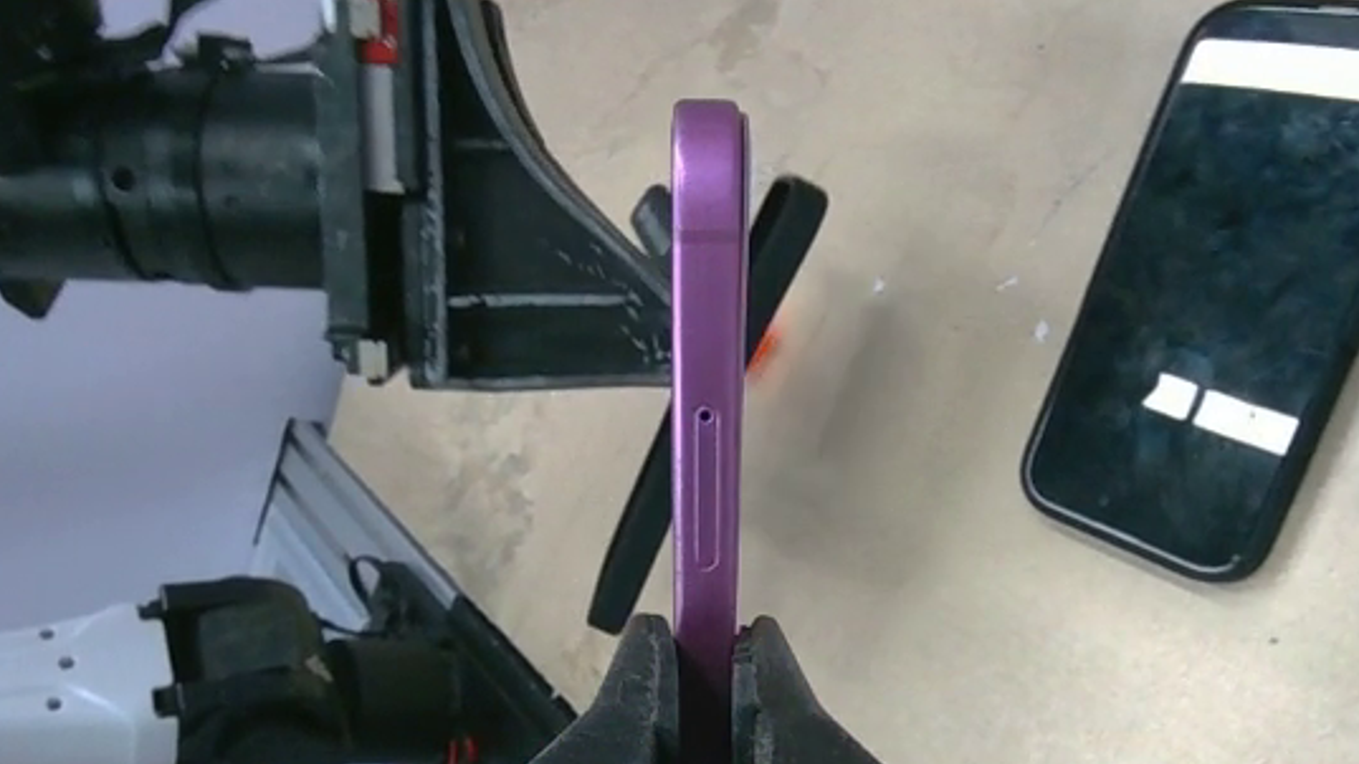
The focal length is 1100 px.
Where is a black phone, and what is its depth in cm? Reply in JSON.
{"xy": [1322, 84], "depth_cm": 28.0}
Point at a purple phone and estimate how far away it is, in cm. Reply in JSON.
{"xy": [704, 117], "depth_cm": 12.0}
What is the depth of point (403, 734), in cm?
52.8
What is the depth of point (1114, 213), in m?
0.331
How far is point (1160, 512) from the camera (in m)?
0.300
